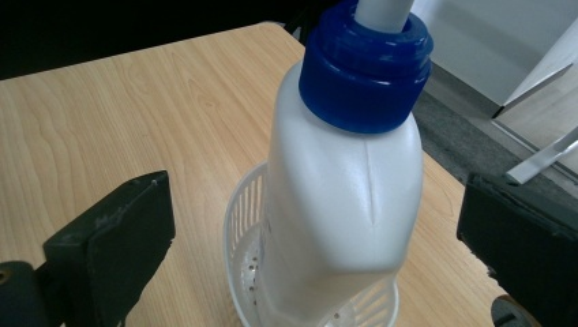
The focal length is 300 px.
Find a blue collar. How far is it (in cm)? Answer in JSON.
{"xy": [364, 64], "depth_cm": 7.4}
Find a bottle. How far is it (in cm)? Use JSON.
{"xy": [341, 177], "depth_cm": 8.4}
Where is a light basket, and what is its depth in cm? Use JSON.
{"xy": [248, 271], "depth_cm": 25.9}
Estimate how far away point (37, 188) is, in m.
0.296
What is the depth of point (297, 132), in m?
0.091
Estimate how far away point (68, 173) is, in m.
0.309
